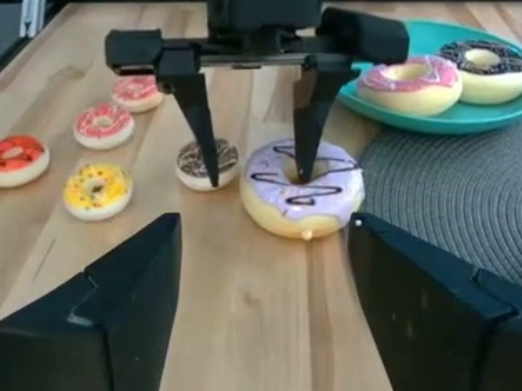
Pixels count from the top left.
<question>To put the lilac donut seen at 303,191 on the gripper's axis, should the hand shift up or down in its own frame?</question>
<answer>down</answer>
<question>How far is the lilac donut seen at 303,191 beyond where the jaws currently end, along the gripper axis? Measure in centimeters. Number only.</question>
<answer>16.4</answer>
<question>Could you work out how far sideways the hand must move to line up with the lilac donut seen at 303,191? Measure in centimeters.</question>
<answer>3.4 to the right</answer>
